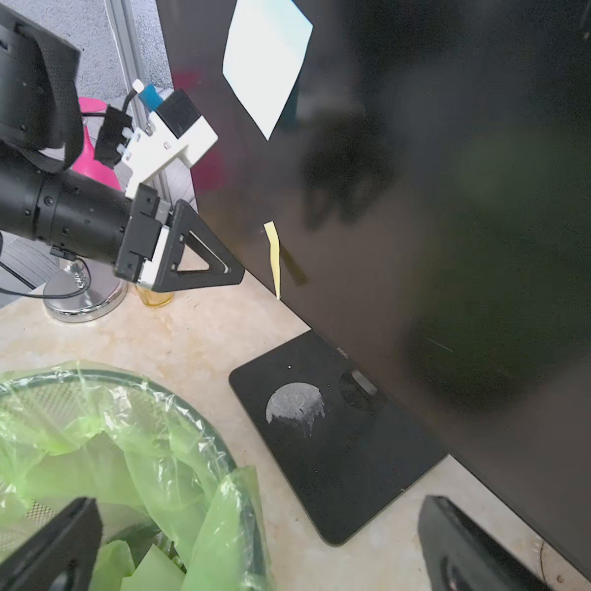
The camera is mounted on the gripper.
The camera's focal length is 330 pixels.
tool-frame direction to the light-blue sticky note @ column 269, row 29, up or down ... up
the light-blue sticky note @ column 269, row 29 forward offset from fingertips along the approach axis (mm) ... 220
